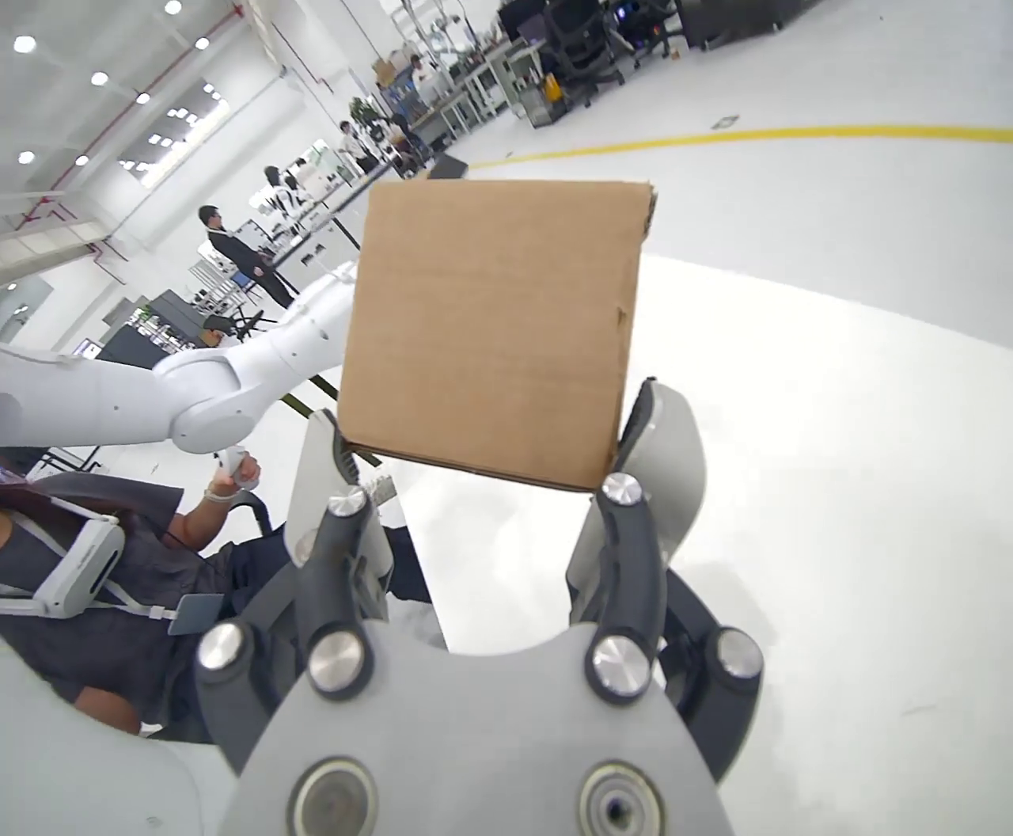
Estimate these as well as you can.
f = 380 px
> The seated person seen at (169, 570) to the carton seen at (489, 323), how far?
It's about 89 centimeters.
